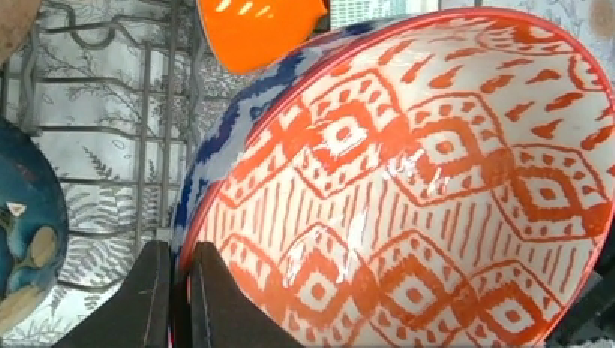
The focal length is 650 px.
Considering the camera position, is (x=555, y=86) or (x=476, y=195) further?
(x=476, y=195)

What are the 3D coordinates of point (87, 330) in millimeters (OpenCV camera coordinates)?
(-31, 22, 87)

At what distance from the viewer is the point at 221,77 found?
0.428 metres

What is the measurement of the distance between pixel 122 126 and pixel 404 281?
0.798 ft

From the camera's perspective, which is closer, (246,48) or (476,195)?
(476,195)

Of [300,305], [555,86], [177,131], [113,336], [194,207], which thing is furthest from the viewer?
[177,131]

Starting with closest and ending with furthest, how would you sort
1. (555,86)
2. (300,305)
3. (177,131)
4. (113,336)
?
(113,336)
(555,86)
(300,305)
(177,131)

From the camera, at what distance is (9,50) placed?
11.29 inches

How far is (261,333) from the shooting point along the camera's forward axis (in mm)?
90

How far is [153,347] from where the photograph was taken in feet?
0.270

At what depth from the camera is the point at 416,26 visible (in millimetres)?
137

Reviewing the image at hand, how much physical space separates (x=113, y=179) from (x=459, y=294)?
0.817ft

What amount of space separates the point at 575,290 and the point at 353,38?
99 millimetres

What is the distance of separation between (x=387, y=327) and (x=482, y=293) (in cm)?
2.9

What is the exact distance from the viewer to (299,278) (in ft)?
0.635

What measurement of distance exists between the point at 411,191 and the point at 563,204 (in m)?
0.039

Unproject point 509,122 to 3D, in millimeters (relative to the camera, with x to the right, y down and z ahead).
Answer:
(53, -14, 183)

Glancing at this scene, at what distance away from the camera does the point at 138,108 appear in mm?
394

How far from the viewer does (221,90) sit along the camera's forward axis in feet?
1.403

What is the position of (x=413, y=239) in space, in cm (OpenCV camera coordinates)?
(3.0, 1.9, 20.1)

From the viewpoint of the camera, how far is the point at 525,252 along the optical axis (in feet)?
0.634
